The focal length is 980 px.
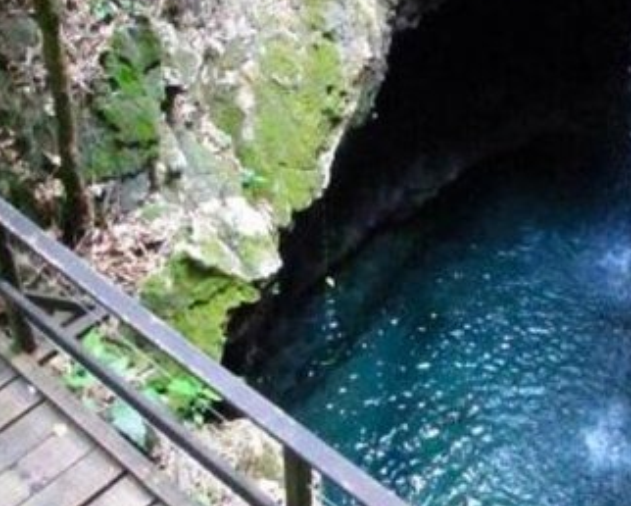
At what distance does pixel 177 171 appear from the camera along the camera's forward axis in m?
7.06

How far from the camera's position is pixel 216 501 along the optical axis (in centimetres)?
493

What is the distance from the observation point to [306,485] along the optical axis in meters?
3.31

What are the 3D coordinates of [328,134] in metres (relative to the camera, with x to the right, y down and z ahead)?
(0.11, -0.99, 8.13)

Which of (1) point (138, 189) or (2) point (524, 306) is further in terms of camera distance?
(2) point (524, 306)

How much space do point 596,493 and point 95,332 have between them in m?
4.74

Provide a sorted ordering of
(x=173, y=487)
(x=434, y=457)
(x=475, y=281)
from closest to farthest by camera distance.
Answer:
(x=173, y=487) → (x=434, y=457) → (x=475, y=281)

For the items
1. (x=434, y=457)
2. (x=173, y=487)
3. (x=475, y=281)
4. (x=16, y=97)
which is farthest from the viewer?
(x=475, y=281)

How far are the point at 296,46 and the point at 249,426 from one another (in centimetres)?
334

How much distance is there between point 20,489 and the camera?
3.90 metres

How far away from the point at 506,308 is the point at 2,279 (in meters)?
6.53

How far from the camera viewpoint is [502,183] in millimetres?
11766

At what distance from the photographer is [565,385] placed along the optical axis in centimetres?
899

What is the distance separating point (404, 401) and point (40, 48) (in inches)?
181

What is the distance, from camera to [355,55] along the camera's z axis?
8.36 meters

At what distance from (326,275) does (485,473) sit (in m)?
2.58

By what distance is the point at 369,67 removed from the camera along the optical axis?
8.53 metres

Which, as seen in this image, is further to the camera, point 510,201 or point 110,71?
point 510,201

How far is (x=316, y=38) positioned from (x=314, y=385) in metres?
3.20

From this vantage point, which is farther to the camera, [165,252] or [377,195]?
[377,195]

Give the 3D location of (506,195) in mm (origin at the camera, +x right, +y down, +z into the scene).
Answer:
(2278, -689, 11557)

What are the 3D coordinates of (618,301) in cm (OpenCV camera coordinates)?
(308, 49, 991)

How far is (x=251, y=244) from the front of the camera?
23.8ft
